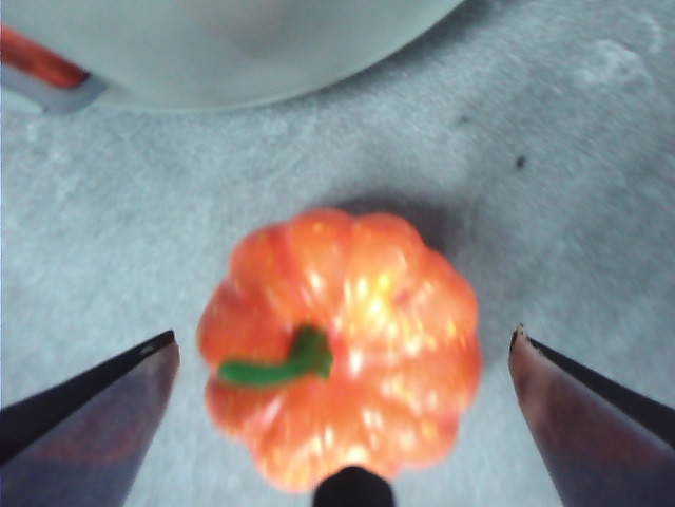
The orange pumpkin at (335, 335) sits 1.2 cm from the gripper's fingertips.
